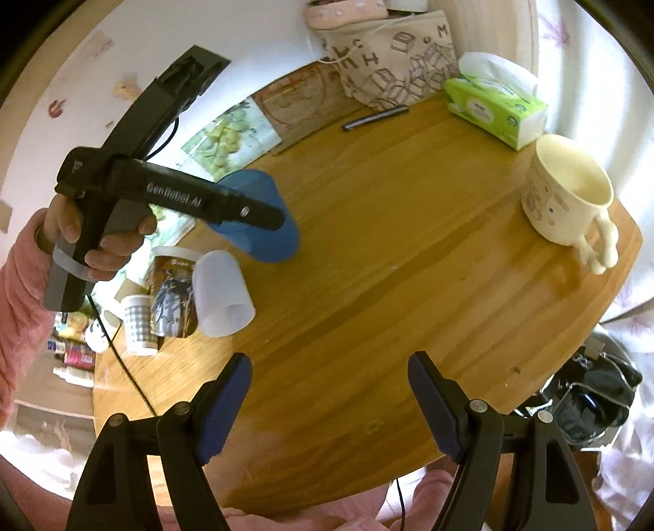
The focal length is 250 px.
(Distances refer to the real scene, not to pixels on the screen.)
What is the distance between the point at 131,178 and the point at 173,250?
0.20 m

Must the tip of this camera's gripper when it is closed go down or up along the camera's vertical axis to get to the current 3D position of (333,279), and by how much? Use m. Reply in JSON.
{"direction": "up", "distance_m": 0.046}

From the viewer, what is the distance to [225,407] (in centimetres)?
8.2

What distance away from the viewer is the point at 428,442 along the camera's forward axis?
0.581 feet

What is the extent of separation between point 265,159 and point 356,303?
31.7 centimetres

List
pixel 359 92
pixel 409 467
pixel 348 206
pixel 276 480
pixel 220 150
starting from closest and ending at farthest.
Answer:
pixel 409 467 → pixel 276 480 → pixel 348 206 → pixel 359 92 → pixel 220 150

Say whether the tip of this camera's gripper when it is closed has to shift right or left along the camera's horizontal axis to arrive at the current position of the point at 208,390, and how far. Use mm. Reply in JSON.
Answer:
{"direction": "left", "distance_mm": 47}

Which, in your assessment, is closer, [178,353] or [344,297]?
[344,297]

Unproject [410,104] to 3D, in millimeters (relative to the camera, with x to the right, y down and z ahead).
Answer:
(131, -304, 321)

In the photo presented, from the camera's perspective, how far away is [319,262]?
0.28 m

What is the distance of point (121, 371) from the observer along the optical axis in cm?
36.6

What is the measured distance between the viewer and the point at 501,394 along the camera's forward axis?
16.9cm

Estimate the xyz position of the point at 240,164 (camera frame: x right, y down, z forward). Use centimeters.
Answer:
(-17.3, -23.6, 41.9)

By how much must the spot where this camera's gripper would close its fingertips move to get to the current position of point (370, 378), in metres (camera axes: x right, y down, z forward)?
(0.034, 0.045, 0.087)

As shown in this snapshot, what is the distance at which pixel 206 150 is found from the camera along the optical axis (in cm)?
38.1

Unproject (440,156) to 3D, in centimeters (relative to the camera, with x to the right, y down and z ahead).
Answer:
(14.0, -17.0, 27.2)

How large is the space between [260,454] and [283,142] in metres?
0.47

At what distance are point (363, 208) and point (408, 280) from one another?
10.5cm

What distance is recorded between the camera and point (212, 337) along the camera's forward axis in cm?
26.9

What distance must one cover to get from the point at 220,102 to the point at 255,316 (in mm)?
370

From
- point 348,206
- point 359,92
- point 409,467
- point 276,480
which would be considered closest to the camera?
point 409,467

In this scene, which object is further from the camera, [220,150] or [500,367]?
[220,150]

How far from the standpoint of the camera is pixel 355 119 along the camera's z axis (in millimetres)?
353

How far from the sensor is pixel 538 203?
0.552 ft

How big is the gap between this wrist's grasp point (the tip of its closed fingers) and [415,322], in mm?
118

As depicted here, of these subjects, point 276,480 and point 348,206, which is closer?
point 276,480

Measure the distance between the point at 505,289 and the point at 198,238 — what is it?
0.44 metres
